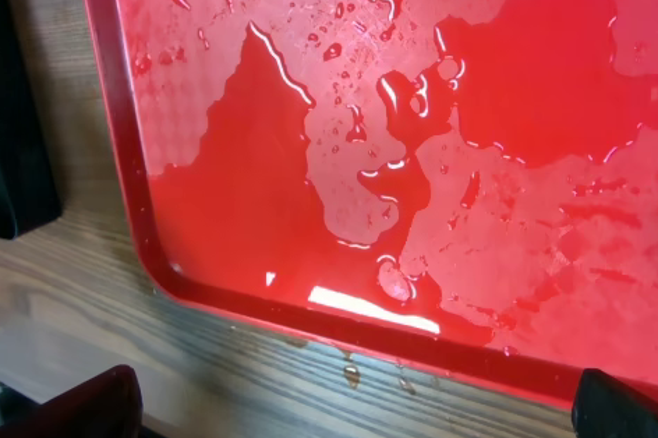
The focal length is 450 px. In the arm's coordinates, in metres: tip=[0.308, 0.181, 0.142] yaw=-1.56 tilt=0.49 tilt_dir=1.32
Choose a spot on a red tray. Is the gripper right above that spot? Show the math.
Red tray: at (464, 177)
Where the gripper would land: (500, 212)
Offset right in the image ≈ -0.019 m
Offset up in the image ≈ 0.016 m
Image right, in the arm's axes = (cos(yaw), sin(yaw)) = (cos(-1.56), sin(-1.56)) = (0.011, -1.000)
Image up, in the arm's axes = (-sin(yaw), cos(yaw)) = (1.000, 0.011)
Move = offset right × image right + offset up × image up = -0.019 × (0.011, -1.000) + 0.016 × (1.000, 0.011) = (0.016, 0.019) m
New position = tip + move = (0.308, 0.181) + (0.016, 0.019) = (0.324, 0.200) m
Length of the move = √(0.016² + 0.019²) = 0.025 m
Lined up (within 0.02 m)? 0.025 ≥ 0.02, so no
